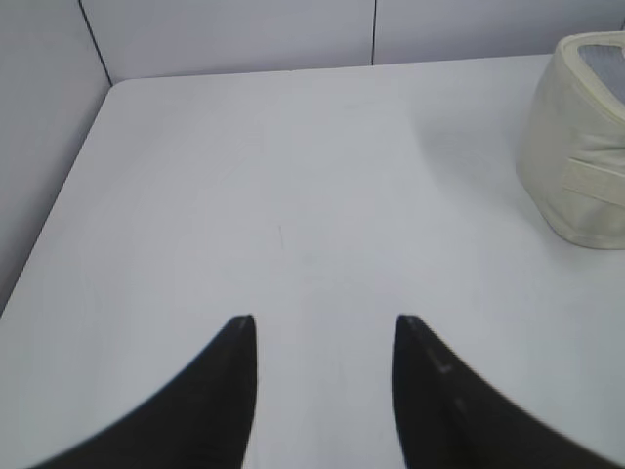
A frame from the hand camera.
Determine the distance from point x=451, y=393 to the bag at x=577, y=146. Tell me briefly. Estimated: 14.8 in.
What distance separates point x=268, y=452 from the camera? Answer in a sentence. Its depth is about 12.8 in.
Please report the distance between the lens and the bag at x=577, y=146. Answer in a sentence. I'd estimate 15.5 in.
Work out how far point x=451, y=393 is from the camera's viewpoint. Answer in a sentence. It's 3.2 in away.
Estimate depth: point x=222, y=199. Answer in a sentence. That's 19.7 in.
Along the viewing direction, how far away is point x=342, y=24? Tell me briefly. 26.4 in.
